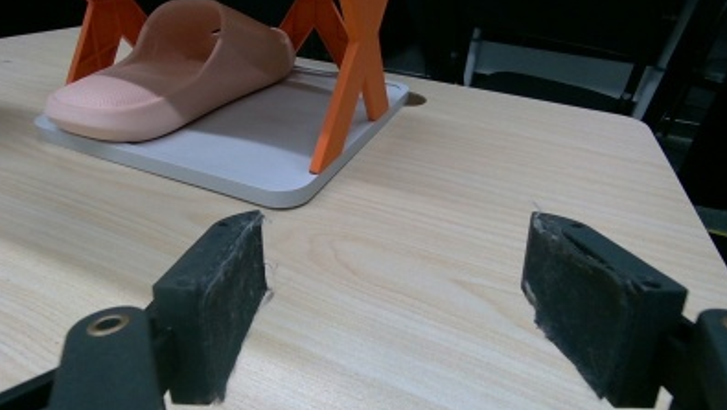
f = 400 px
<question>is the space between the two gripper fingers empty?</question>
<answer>yes, just bare tabletop there</answer>
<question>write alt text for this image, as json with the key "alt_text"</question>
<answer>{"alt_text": "a pink slide sandal on a grey base with orange supports, on a light wood table, with two dark gripper fingers in the foreground"}</answer>
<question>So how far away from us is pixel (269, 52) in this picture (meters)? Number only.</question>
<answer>0.401</answer>
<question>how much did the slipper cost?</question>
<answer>can't tell from the photo</answer>
